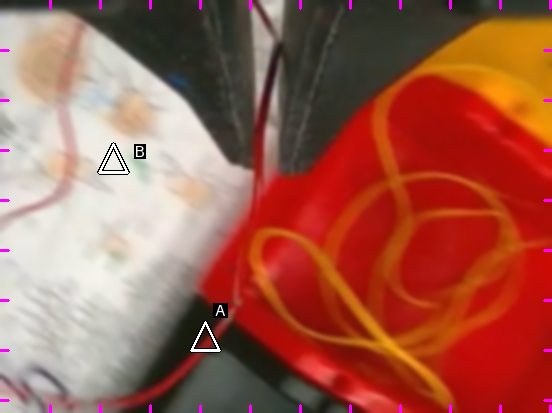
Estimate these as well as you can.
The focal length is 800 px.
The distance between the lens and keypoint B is 0.348 meters.
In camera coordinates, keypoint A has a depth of 0.323 meters.
